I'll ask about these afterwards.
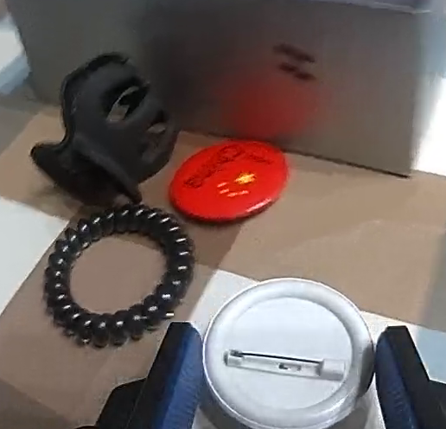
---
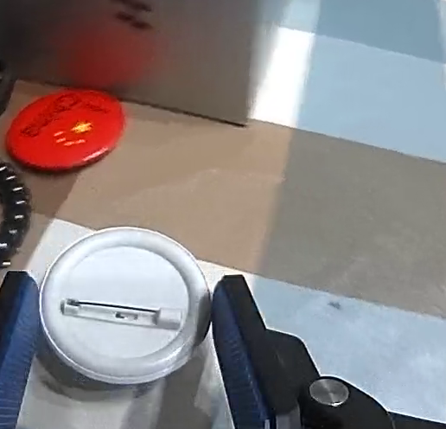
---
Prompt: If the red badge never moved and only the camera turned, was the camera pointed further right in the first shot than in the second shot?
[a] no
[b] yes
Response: [a]

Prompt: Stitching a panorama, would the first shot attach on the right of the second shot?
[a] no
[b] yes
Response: [a]

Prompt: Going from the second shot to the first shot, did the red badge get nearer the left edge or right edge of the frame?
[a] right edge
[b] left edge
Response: [a]

